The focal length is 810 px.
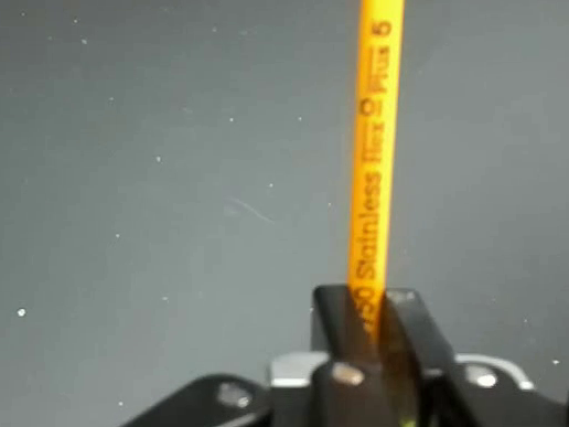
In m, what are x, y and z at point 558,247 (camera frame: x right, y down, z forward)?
(0.151, 0.019, 0.462)

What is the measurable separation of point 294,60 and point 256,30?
2.6cm

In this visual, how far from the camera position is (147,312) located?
0.328m

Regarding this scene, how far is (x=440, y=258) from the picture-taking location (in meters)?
0.417

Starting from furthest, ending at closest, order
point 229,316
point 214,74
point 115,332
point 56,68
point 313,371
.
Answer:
point 214,74, point 56,68, point 229,316, point 115,332, point 313,371

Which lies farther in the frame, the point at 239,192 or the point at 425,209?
the point at 425,209

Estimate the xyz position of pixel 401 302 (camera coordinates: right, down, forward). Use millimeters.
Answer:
(23, 18, 161)

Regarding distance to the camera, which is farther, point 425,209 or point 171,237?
point 425,209

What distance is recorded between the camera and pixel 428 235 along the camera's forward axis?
421 millimetres

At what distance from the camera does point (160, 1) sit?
421 mm

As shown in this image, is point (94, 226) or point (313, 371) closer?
point (313, 371)

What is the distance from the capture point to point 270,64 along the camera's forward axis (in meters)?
0.433

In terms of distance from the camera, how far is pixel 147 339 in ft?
1.058

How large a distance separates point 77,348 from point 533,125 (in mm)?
323

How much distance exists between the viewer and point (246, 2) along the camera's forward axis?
1.478 ft

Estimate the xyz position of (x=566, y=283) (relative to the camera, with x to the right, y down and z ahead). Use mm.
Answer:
(152, 38, 450)

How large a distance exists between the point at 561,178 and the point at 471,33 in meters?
0.109

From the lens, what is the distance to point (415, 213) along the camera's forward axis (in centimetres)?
42.6

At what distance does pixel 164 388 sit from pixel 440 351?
0.195m

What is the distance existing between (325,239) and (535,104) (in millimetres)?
205

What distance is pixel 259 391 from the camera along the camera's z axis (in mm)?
122

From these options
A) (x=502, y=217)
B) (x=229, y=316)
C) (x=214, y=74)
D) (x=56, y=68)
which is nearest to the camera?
(x=229, y=316)

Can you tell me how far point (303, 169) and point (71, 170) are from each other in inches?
4.66
